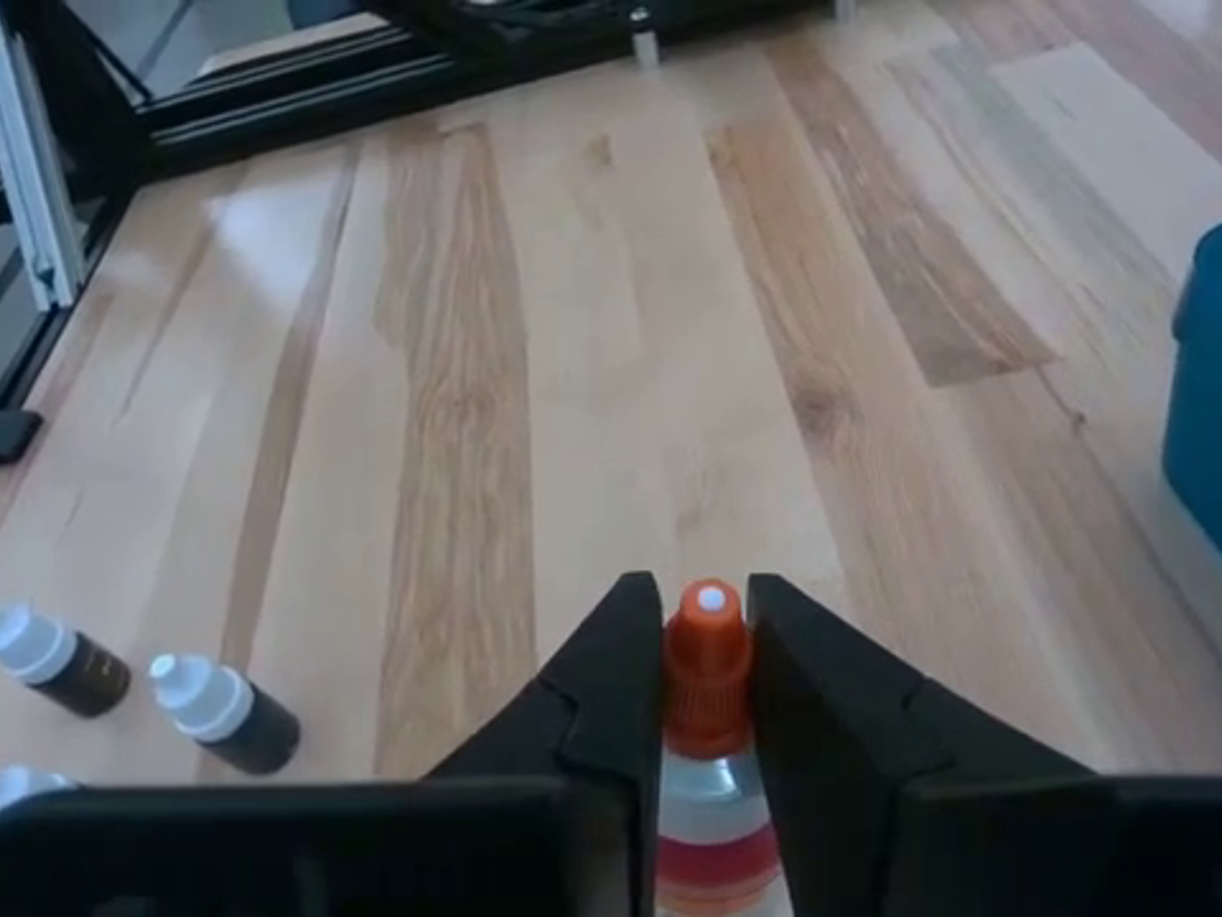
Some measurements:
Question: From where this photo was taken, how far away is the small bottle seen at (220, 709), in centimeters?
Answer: about 20.2cm

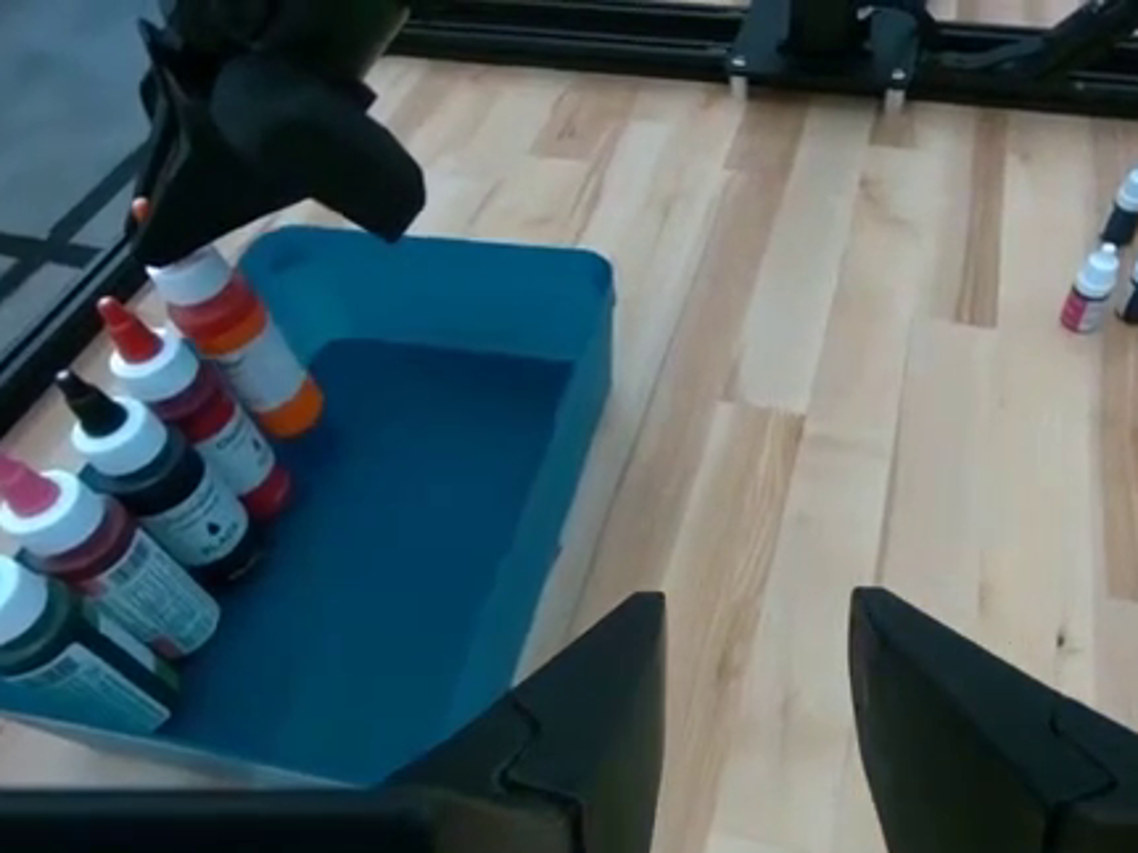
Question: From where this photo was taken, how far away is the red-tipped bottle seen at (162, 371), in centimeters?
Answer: about 32.8cm

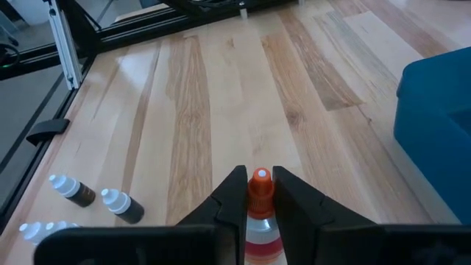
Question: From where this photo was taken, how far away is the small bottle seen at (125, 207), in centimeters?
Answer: about 20.6cm

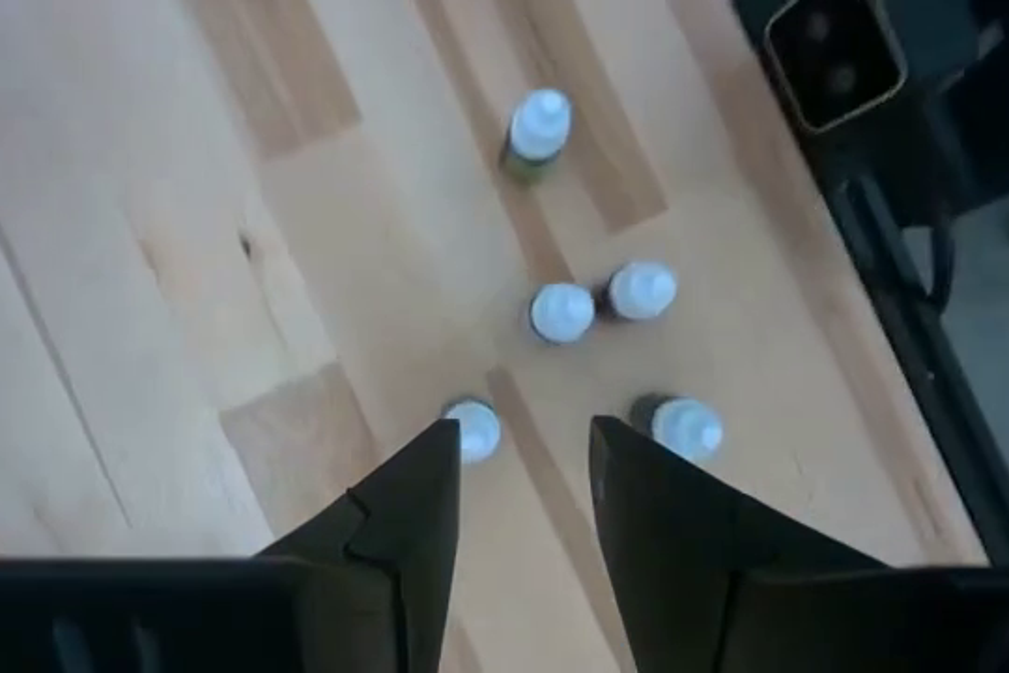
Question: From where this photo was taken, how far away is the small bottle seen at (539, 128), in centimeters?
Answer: about 17.8cm

